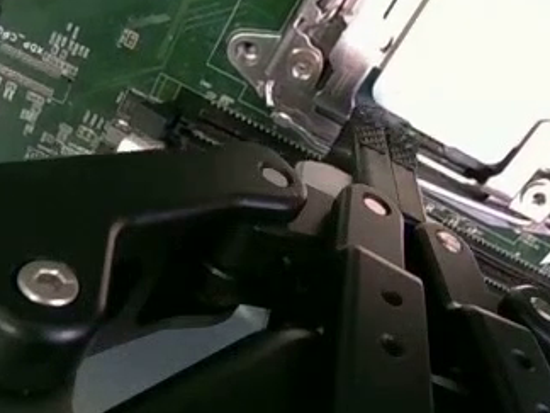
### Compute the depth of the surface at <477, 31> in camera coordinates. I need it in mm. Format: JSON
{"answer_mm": 146}

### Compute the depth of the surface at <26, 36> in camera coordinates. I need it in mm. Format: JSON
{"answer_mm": 162}

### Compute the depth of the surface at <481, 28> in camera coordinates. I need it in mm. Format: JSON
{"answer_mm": 145}

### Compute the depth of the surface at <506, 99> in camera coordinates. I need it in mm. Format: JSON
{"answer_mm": 154}

